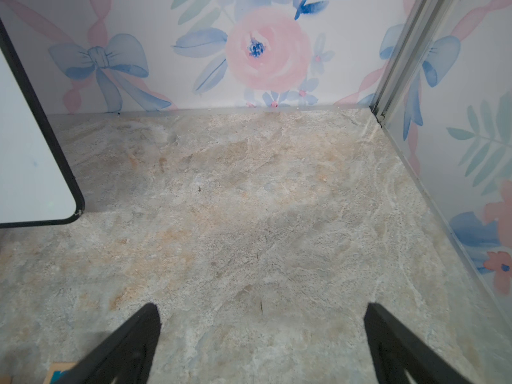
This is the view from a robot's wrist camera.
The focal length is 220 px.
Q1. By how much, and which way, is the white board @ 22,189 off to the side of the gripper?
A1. left by 8.4 inches

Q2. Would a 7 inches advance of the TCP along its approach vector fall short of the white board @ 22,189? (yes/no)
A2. no

